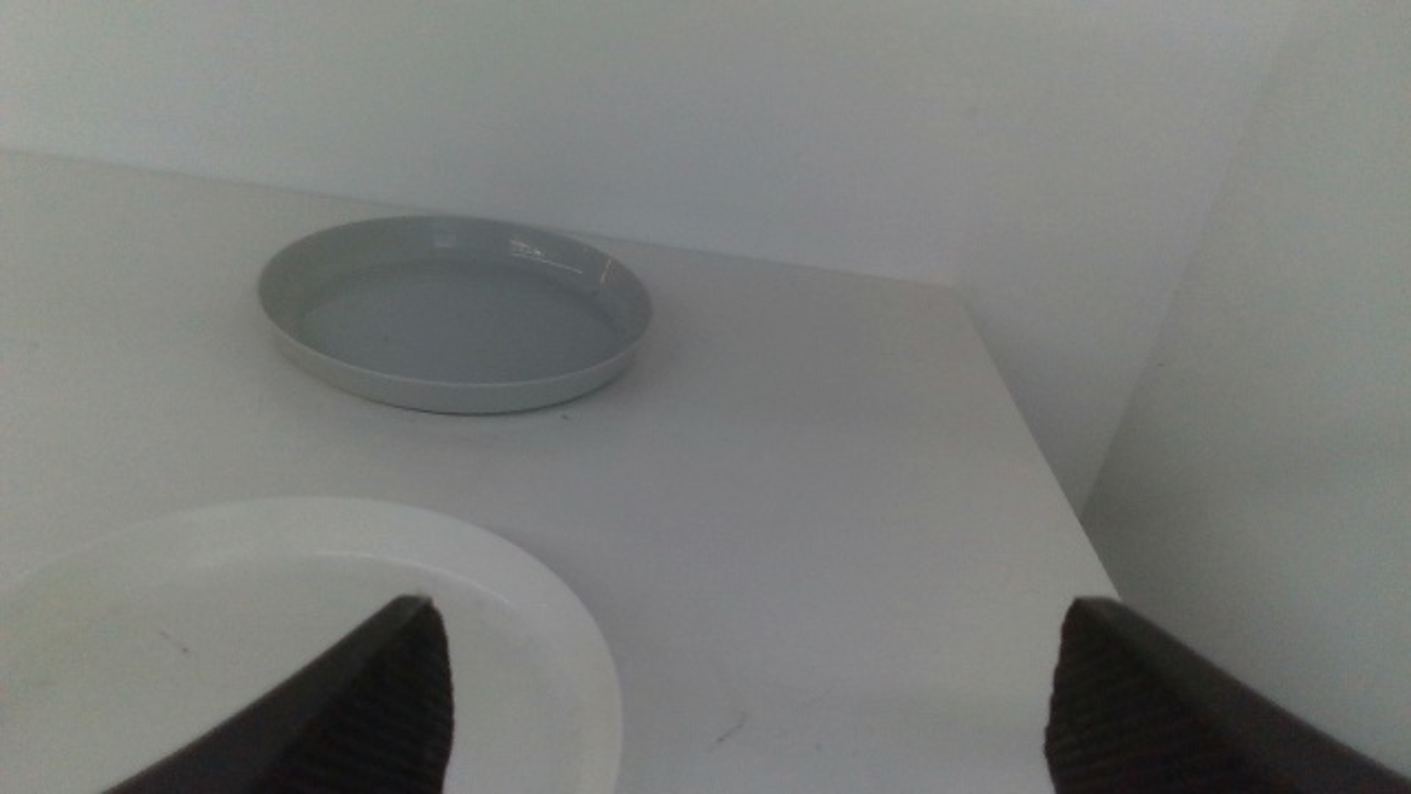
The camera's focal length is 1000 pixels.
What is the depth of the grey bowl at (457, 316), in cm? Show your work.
Actual size ≈ 18.2 cm
Opposite edges: (260, 297), (644, 332)
Apparent size = √((644 − 260)² + (332 − 297)²) = 386 px
Depth = focal length × actual size ÷ apparent size = 1000 × 18.2 ÷ 386 = 47.2 cm
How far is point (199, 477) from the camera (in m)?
0.37
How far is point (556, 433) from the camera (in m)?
0.44
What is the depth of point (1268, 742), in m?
0.08
